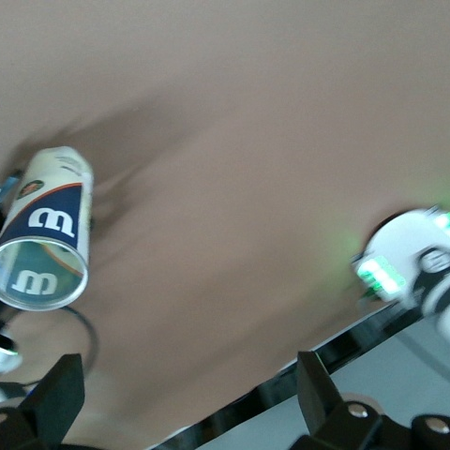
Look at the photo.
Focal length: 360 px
How far should I advance the hand so its fingertips are level with the can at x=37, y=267?
17.2 cm

What planar nudge makes the fingers point straight at the can?
left: 15.2 cm, then up: 0.2 cm

